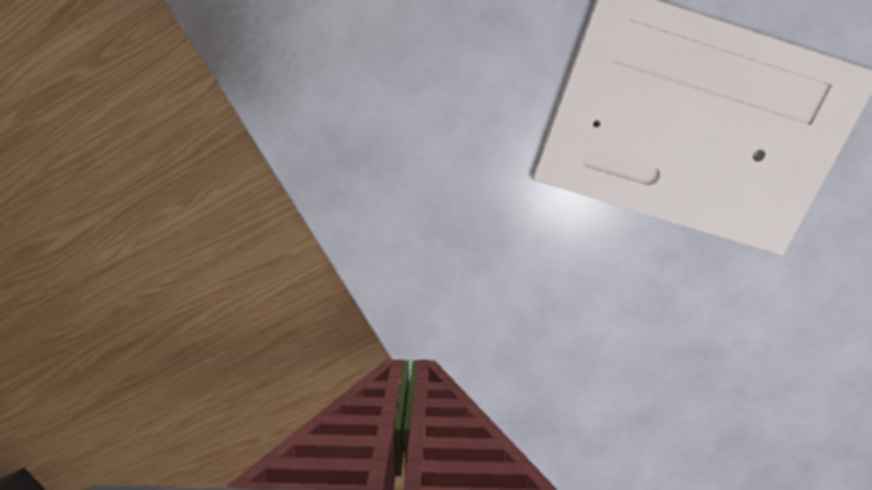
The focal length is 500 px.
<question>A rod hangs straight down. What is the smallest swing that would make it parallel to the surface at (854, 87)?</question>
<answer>90 degrees</answer>
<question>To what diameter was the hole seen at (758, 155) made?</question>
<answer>1.0 cm</answer>
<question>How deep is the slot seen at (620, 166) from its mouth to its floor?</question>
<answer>0.6 cm</answer>
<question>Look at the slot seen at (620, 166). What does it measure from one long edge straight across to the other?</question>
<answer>1.5 cm</answer>
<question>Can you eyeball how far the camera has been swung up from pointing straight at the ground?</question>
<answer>18 degrees</answer>
